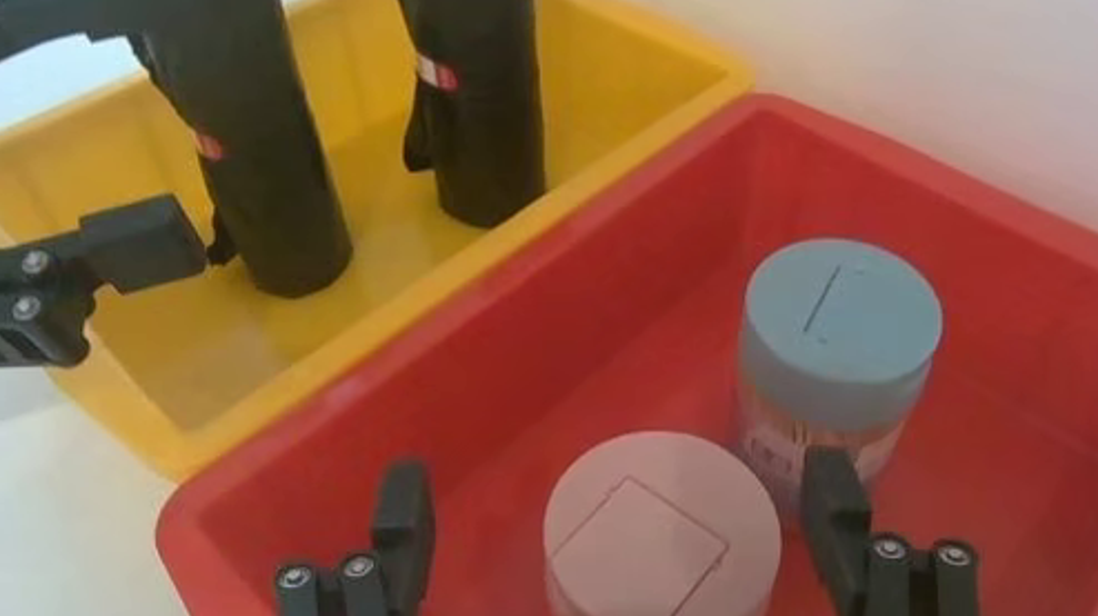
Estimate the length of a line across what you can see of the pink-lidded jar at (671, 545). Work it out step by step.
Real span ≈ 4.7 cm
Opposite edges: (545, 545), (781, 545)
Span in pixels = 781 − 545 = 236 px
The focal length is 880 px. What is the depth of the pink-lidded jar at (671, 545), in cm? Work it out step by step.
Distance = focal length × real span / span in pixels = 880 × 4.7 / 236 = 17.5 cm
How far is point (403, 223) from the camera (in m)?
0.36
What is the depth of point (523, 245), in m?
0.26
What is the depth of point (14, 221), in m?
0.31
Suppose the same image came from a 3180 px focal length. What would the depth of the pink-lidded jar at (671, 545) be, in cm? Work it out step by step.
Distance = focal length × real span / span in pixels = 3180 × 4.7 / 236 = 63.3 cm
